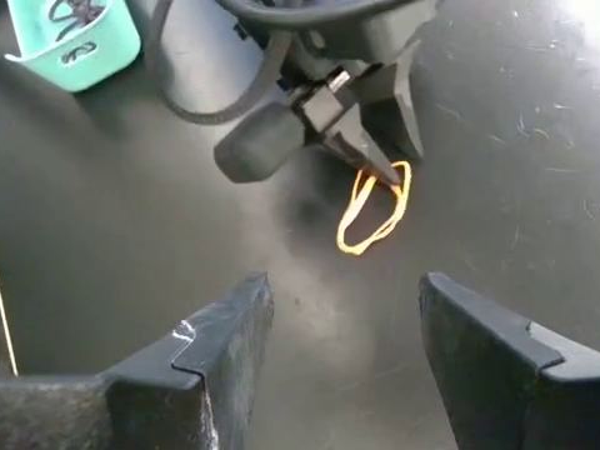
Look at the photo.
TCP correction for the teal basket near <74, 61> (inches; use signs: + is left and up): 8.5, 2.5
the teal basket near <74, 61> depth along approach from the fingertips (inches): 10.7
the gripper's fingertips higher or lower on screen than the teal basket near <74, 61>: lower
